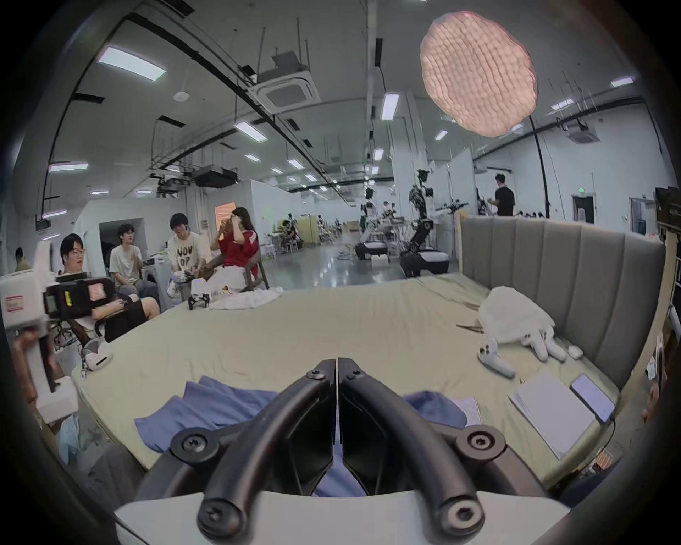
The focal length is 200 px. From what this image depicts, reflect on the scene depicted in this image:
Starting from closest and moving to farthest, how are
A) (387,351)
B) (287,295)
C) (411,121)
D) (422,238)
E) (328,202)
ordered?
1. (387,351)
2. (287,295)
3. (422,238)
4. (411,121)
5. (328,202)

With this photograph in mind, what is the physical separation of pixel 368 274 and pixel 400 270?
537 mm

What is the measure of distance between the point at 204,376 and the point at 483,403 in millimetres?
724

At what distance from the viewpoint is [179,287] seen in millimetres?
1590

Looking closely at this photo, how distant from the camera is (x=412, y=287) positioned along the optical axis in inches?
40.32

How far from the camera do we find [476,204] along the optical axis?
7.206 feet

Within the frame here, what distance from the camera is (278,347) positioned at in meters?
0.624

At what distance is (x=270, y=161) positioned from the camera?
6976 millimetres

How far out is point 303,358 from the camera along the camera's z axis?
0.556 metres

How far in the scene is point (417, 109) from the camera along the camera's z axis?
4.785 meters

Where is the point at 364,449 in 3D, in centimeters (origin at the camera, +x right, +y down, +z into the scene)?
(1.0, 7.7, 6.6)

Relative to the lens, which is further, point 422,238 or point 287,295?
point 422,238

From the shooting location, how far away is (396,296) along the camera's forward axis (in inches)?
37.14

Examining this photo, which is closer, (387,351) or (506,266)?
(387,351)

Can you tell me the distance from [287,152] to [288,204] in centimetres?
206.6

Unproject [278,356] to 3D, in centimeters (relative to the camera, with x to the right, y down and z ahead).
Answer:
(-19.3, 25.8, 57.2)

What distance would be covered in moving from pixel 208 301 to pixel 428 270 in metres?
2.514

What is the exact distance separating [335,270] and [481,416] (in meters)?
3.602

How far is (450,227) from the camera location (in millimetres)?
3336

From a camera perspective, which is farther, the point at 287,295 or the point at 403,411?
the point at 287,295

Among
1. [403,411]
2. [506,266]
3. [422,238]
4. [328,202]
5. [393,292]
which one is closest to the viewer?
[403,411]

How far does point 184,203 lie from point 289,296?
26.859ft

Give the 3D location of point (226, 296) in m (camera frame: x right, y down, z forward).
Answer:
(-0.814, 0.163, 1.285)
